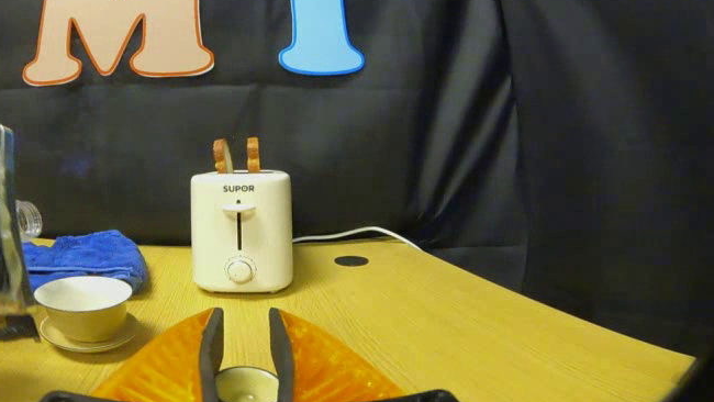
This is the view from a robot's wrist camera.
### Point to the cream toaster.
(x=241, y=230)

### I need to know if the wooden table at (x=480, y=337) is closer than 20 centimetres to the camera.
no

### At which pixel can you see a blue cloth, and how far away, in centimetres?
(x=90, y=255), 37.6 centimetres

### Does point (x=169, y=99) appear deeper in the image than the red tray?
I can't tell, because I don't see any red tray.

